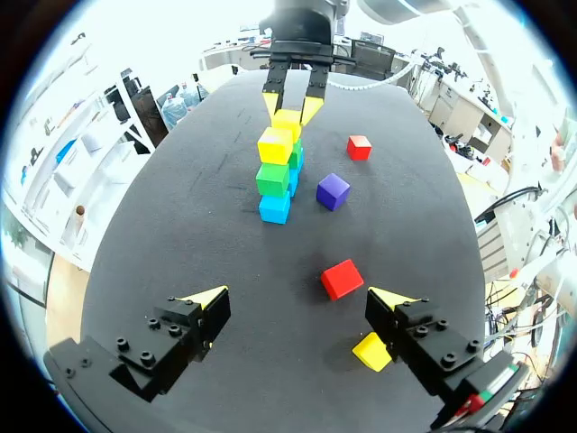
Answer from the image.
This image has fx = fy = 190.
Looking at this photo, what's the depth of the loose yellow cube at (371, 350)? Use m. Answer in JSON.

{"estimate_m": 0.136}

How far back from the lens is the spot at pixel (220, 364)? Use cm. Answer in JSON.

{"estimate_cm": 14.9}

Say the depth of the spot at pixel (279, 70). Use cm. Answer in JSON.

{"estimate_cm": 18.3}

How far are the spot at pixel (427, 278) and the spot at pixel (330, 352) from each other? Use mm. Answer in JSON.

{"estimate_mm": 153}

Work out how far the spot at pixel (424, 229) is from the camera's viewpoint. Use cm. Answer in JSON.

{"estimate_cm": 23.2}

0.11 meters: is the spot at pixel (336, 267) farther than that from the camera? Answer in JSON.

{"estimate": true}

